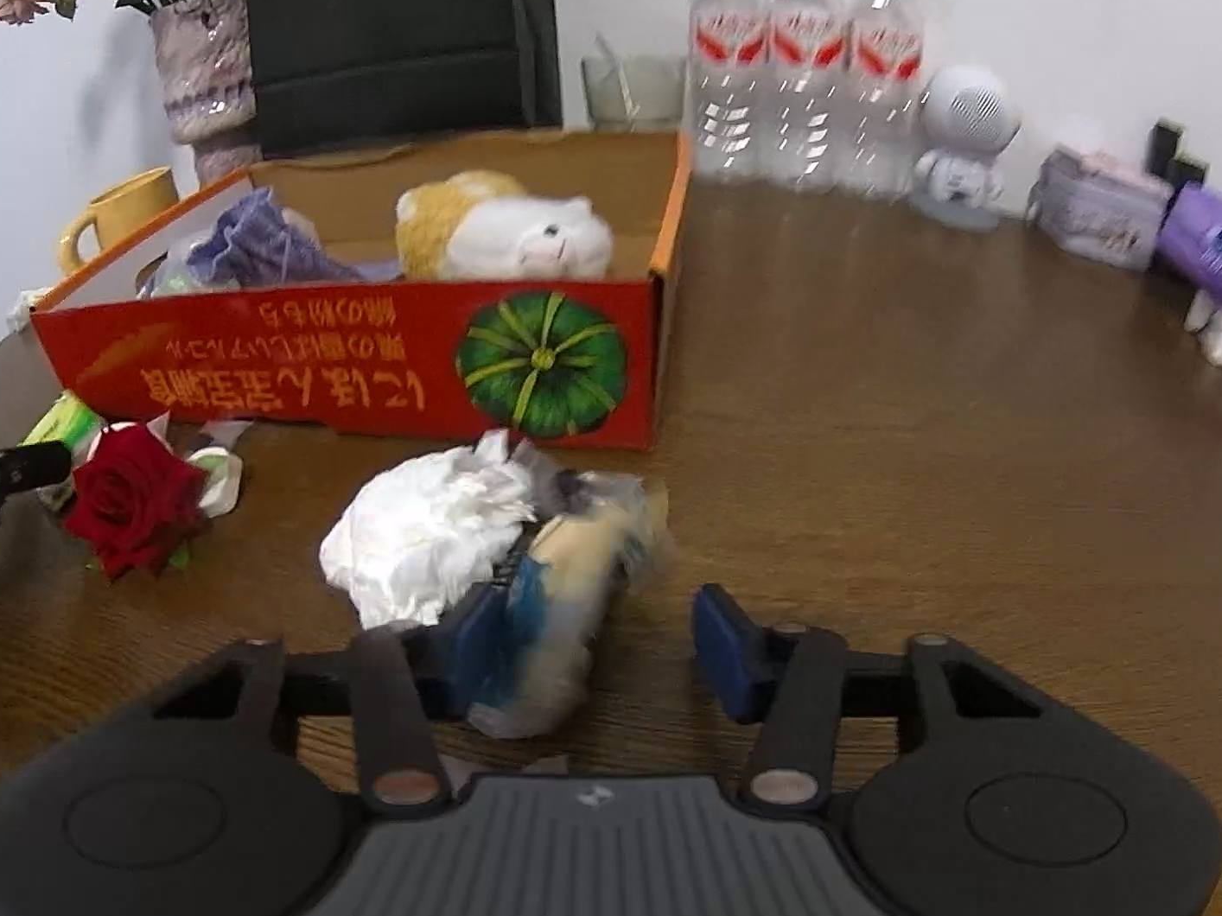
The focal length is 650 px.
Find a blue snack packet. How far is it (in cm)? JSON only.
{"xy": [570, 601], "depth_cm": 13.7}
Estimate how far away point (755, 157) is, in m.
0.499
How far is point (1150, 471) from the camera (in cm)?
21.4
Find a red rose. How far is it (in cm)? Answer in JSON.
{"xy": [134, 497], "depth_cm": 18.7}
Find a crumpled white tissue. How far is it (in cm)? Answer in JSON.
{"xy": [423, 531], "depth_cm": 16.9}
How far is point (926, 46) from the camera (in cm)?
42.3
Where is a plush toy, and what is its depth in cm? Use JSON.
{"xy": [510, 229], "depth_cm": 30.1}
